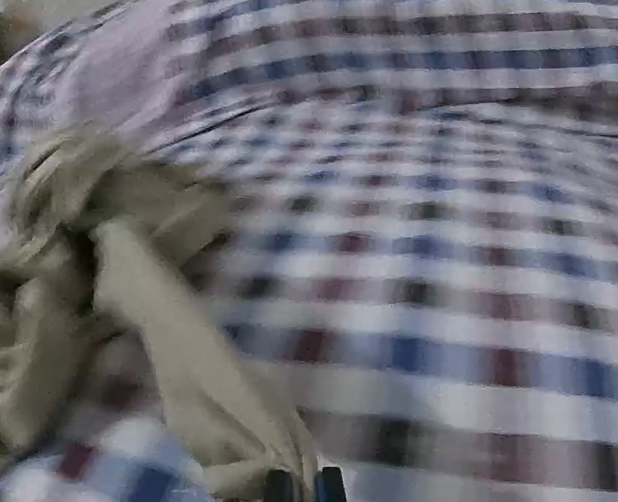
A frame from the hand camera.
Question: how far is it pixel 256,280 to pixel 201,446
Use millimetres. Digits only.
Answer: 150

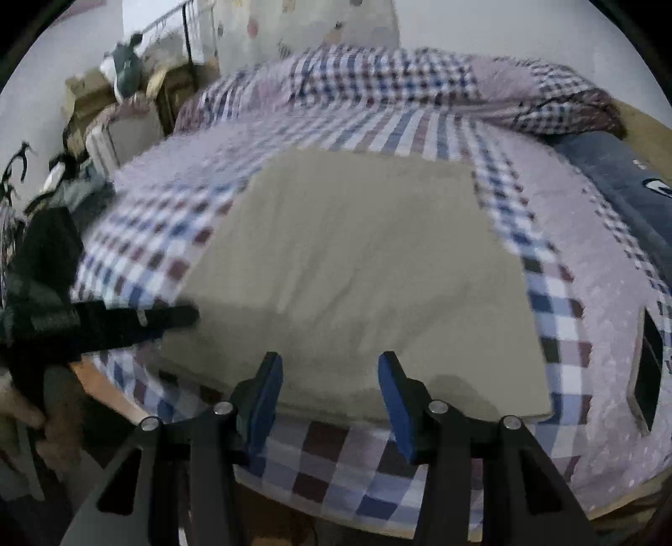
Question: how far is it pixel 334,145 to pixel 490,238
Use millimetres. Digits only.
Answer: 351

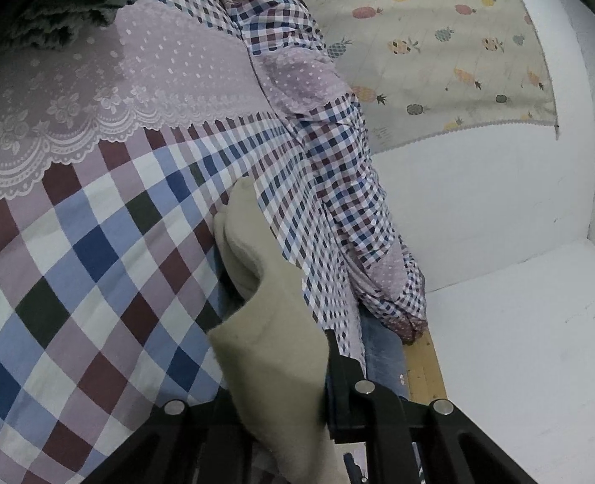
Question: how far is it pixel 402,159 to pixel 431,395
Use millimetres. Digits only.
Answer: 1279

